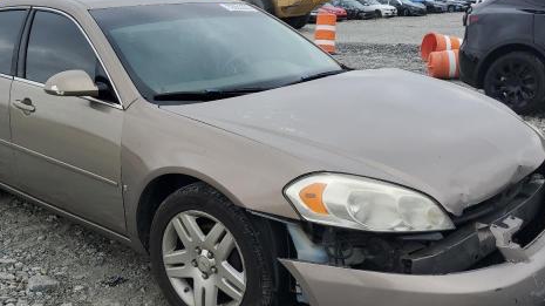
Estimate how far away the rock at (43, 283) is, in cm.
352.7
